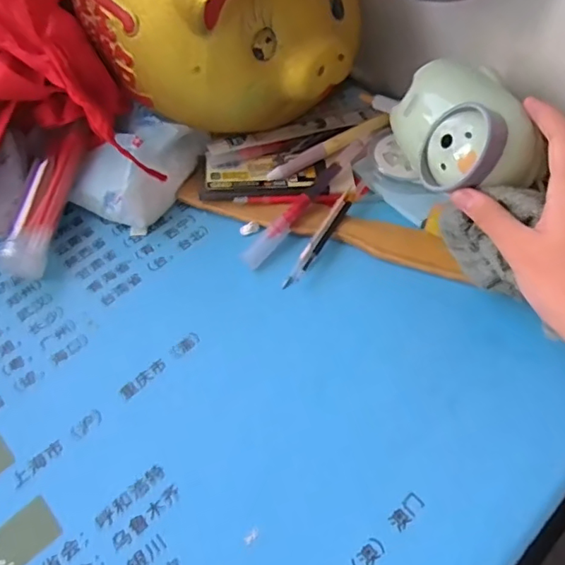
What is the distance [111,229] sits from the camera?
0.418 meters

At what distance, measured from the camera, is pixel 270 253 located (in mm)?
394

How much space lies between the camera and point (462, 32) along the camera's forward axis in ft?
1.302

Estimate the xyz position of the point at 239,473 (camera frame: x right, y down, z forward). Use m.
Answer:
(-0.025, 0.110, 0.315)

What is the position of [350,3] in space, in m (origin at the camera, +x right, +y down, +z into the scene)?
(0.049, -0.201, 0.395)

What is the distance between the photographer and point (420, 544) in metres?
0.290

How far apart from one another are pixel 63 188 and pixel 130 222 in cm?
5.8

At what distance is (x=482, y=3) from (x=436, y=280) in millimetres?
192

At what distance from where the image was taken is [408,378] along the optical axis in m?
0.339

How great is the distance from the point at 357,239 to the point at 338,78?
0.366 feet

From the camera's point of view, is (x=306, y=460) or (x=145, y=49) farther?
(x=145, y=49)

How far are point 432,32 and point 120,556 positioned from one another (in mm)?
408

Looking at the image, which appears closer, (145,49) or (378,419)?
(378,419)

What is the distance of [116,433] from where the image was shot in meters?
0.329

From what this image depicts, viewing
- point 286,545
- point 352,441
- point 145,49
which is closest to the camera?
point 286,545

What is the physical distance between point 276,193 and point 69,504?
249 mm

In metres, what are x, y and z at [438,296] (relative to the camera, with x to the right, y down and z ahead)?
(0.103, 0.010, 0.363)

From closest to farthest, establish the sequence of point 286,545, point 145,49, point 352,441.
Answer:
point 286,545 → point 352,441 → point 145,49

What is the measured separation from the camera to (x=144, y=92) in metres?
0.397

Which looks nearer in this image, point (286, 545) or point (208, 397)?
point (286, 545)

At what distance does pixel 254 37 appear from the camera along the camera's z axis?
1.154 ft

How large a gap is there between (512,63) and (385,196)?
12.7cm

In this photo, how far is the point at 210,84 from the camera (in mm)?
368
